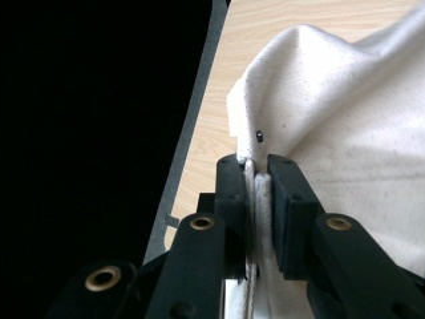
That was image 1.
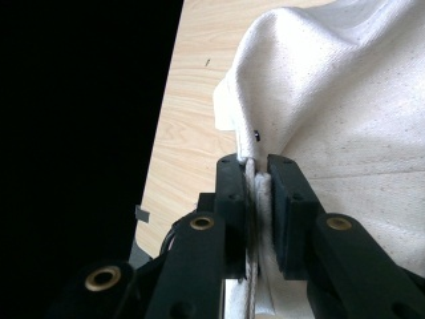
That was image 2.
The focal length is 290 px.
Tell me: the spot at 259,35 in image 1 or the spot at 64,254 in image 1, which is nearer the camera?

spot at 259,35 in image 1

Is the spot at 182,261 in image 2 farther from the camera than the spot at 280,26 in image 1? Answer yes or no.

no

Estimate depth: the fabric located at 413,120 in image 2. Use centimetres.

16.0

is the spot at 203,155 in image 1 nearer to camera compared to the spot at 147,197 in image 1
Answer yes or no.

yes

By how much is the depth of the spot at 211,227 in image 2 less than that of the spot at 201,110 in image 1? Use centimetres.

56.7

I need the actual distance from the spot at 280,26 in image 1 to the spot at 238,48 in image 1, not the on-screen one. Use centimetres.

10.0

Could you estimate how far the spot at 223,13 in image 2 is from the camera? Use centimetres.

47.6

